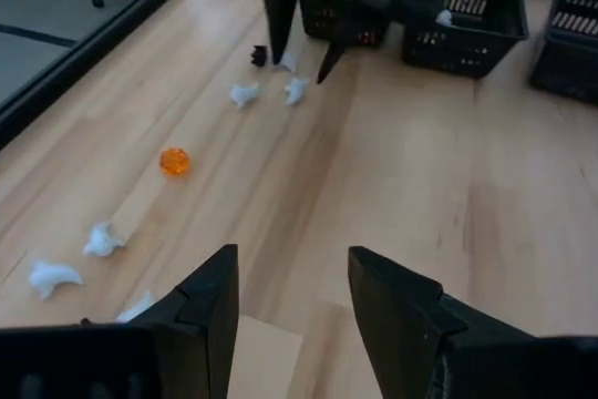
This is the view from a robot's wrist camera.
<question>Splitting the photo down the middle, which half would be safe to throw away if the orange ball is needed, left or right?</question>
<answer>Right</answer>
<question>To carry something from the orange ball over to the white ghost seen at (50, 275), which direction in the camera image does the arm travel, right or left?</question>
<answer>Left</answer>
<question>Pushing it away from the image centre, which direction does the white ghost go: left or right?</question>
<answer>Left</answer>
